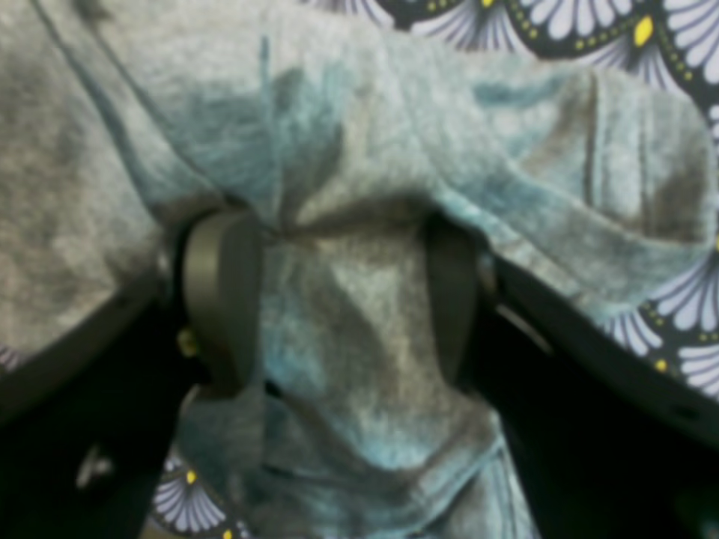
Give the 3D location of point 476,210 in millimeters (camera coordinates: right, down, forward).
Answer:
(27, -14, 98)

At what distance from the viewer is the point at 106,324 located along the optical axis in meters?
0.070

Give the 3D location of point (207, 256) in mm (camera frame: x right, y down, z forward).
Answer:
(-30, -3, 78)

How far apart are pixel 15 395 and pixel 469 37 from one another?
124 mm

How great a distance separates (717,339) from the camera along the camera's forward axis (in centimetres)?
12.0

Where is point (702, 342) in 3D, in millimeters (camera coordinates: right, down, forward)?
(96, 21, 119)

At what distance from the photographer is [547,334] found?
7.0 cm

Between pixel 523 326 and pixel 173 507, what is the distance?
159 mm

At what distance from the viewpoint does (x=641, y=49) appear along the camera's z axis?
0.342 ft

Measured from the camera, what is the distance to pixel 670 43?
105mm

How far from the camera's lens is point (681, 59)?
0.105 metres

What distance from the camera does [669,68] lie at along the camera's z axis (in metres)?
0.104

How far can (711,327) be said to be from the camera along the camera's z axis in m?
0.119

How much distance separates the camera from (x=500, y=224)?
9.9 cm

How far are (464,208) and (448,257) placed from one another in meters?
0.014
